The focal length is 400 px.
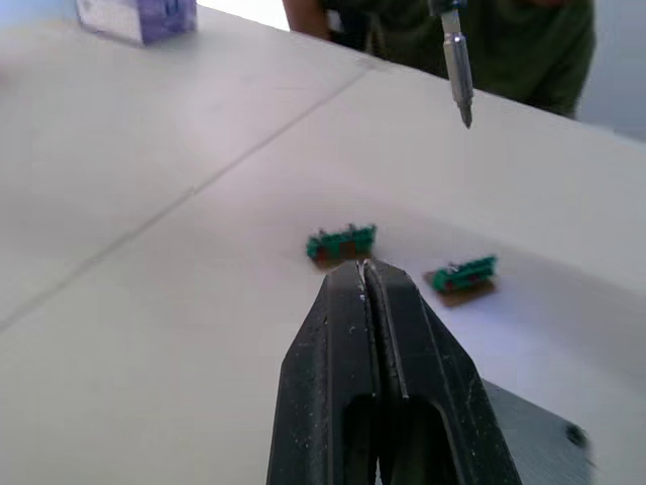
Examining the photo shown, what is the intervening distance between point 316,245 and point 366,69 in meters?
0.409

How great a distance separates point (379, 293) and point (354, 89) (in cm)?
47.1

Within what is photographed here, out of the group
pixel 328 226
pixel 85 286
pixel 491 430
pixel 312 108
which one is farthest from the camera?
pixel 312 108

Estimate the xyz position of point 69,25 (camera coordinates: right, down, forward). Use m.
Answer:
(-0.315, -0.268, 0.484)

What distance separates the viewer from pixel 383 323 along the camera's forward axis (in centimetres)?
7.0

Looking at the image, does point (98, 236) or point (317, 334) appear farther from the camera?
point (98, 236)

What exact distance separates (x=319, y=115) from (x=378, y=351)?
1.297 ft

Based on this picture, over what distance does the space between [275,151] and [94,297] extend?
7.92 inches

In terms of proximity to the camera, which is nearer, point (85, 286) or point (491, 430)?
point (491, 430)

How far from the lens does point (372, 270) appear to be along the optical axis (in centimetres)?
8.3

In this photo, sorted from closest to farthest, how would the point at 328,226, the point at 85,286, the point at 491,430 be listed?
the point at 491,430 → the point at 85,286 → the point at 328,226

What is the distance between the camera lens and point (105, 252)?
240 mm

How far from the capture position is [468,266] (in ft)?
0.866

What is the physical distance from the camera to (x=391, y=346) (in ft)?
0.211

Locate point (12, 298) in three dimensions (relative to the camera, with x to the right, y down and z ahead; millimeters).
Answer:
(-164, 30, 206)

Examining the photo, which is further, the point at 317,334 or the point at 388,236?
the point at 388,236

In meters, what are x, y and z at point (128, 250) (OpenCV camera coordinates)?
(-0.121, 0.005, 0.245)

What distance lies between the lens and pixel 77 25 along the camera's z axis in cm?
48.9

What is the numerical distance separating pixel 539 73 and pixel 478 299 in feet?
2.375

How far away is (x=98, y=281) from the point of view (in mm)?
224

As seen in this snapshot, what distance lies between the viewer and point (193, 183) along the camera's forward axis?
0.305 m

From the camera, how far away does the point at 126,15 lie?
0.473 meters

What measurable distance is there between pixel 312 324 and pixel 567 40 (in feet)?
3.103
